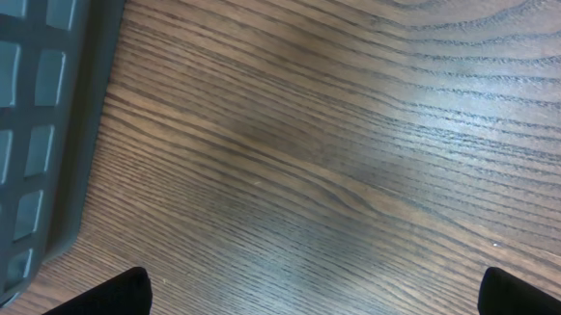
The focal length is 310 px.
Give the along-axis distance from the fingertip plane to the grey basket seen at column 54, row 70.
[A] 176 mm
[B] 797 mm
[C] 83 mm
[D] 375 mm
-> [C] 83 mm
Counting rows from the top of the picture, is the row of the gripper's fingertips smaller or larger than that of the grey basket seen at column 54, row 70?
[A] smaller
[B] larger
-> [B] larger
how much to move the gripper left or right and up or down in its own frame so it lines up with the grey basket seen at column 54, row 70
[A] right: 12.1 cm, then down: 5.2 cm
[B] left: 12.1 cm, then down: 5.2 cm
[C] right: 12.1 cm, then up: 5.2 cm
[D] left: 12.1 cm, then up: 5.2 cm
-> [D] left: 12.1 cm, then up: 5.2 cm
